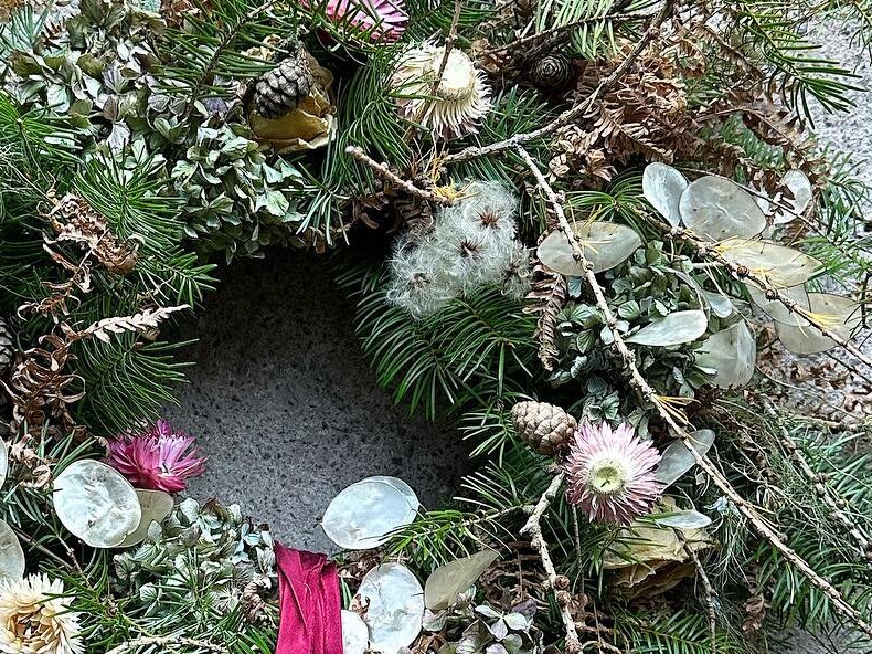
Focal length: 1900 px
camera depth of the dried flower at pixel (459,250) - 0.721 metres
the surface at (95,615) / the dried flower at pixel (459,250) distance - 0.195 metres
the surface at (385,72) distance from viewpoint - 0.713 metres
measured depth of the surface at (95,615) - 0.714 metres
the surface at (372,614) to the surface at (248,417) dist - 0.121 metres
